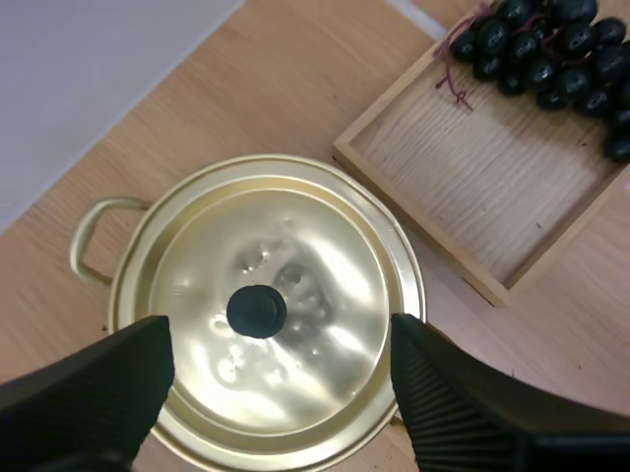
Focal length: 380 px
1. Say which is nearer to the lens: the grapes located at (x=551, y=50) or the black knob located at (x=257, y=310).
The black knob
2. please estimate depth for the tray located at (x=472, y=187)
A rough figure will do.
Approx. 11 inches
3. Tell which is farther away: the spot at (x=530, y=186) or the spot at (x=415, y=335).
The spot at (x=530, y=186)
4. Now find how far the black knob located at (x=257, y=310) is from the grapes located at (x=551, y=50). A rough figure will do.
Approx. 10 inches
